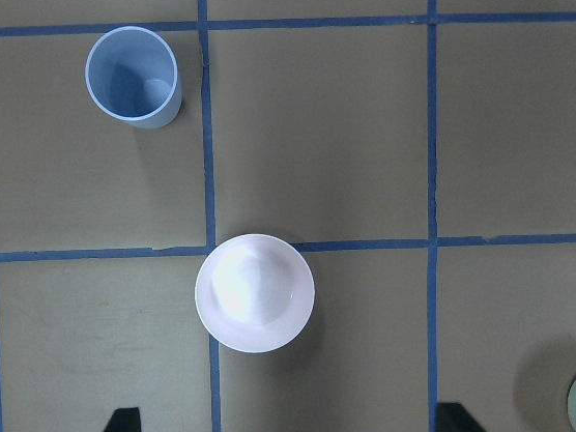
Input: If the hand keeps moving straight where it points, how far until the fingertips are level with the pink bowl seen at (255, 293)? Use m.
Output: 0.355
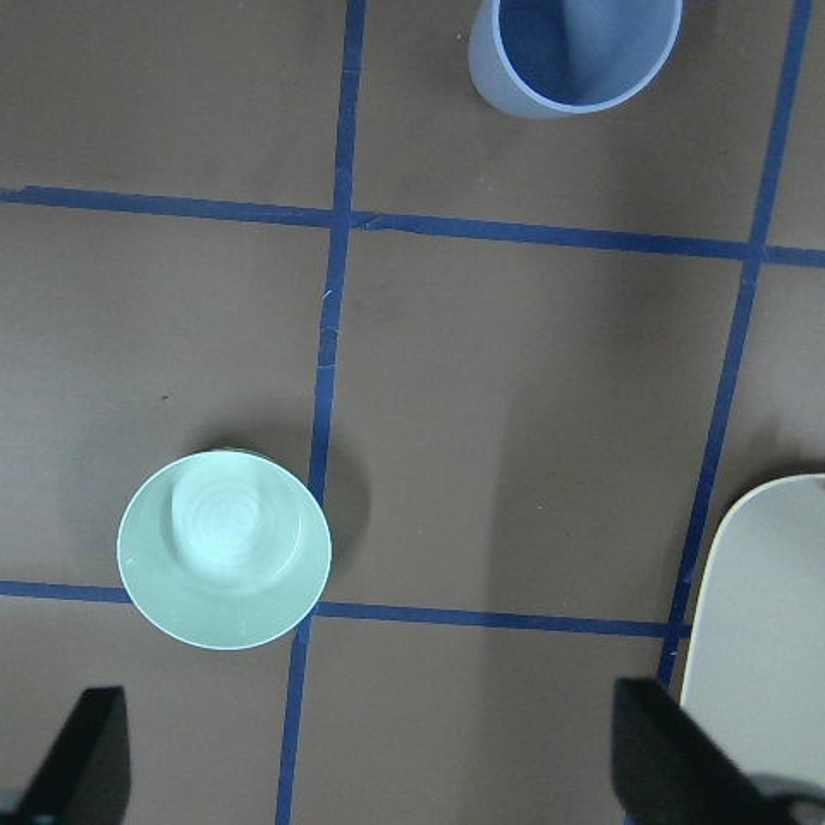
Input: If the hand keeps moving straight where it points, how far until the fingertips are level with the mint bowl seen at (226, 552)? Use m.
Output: 0.325
